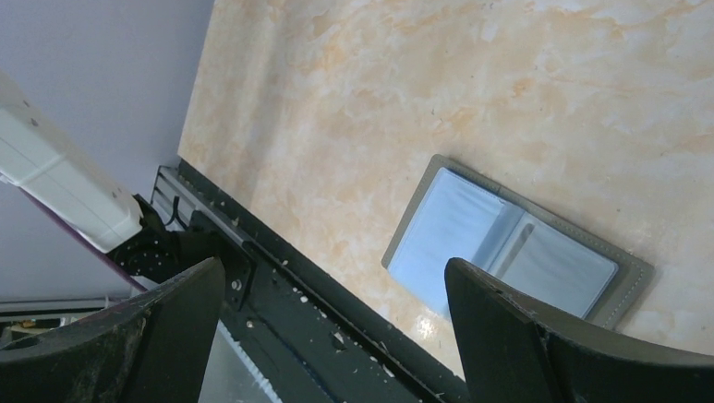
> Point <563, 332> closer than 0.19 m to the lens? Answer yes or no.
yes
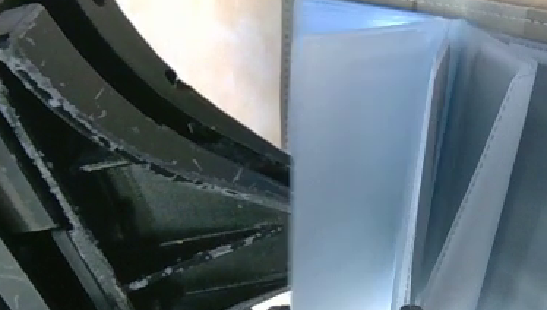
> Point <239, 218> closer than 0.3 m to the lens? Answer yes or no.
yes
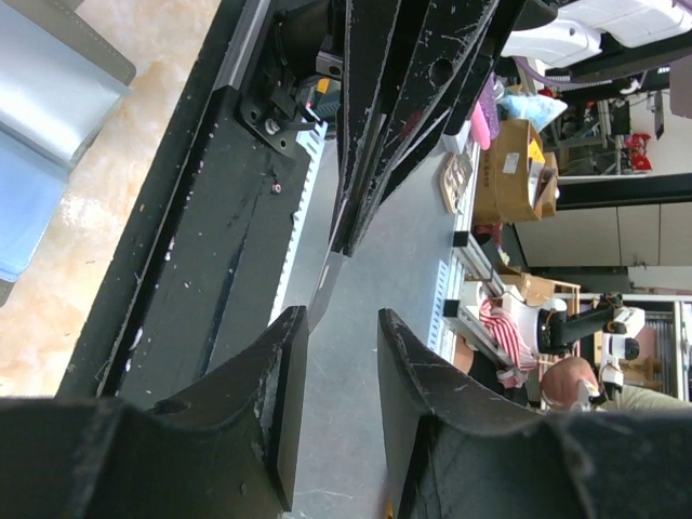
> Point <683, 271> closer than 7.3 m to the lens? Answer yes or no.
yes
